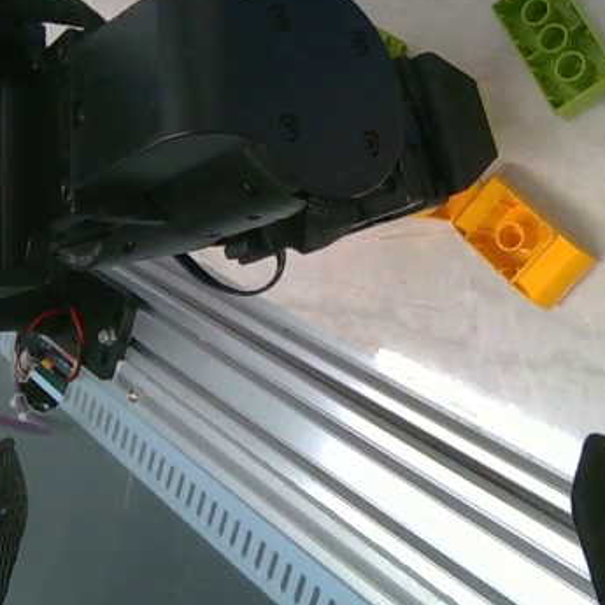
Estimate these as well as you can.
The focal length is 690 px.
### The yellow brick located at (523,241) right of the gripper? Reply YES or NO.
YES

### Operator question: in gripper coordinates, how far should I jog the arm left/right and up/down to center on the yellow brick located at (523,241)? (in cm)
10.3 cm right, 7.3 cm down

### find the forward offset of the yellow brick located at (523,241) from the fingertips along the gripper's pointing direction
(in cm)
20.3 cm

